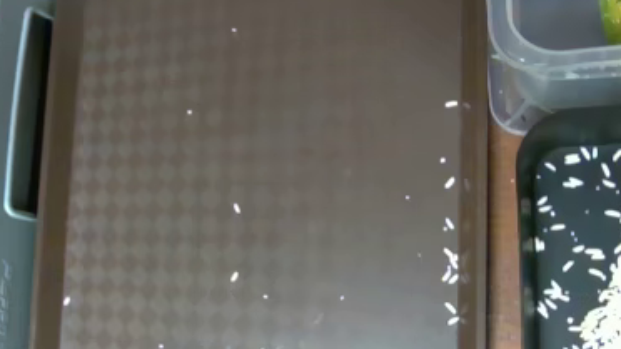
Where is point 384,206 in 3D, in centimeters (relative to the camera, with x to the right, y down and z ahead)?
(4.2, 1.8, 30.8)

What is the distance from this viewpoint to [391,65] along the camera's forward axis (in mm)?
319

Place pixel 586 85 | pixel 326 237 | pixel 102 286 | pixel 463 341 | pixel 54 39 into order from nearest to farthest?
pixel 586 85 → pixel 463 341 → pixel 326 237 → pixel 102 286 → pixel 54 39

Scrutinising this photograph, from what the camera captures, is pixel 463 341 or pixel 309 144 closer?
pixel 463 341

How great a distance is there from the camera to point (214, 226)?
1.122 ft

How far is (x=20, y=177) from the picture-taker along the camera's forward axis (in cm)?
37.4

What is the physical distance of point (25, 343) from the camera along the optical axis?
37.2cm

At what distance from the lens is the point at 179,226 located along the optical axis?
0.35 meters

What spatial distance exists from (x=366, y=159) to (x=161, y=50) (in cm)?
16.6

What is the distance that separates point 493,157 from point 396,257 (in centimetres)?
7.5

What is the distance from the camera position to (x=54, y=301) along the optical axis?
372mm

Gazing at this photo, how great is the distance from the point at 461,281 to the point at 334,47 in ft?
0.51

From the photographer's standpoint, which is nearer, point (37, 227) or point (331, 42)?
point (331, 42)

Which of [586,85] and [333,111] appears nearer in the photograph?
[586,85]

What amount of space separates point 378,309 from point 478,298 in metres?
0.05

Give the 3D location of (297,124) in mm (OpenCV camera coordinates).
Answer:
(-8, -30, 333)

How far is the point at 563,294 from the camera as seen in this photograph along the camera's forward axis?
27.2cm

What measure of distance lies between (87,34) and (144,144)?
10.1cm

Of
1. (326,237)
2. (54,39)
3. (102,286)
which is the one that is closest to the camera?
(326,237)

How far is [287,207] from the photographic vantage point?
1.075 ft

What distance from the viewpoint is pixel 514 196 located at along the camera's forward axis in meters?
0.28

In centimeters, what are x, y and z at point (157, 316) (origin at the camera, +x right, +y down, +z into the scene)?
(-10.0, 9.3, 34.7)
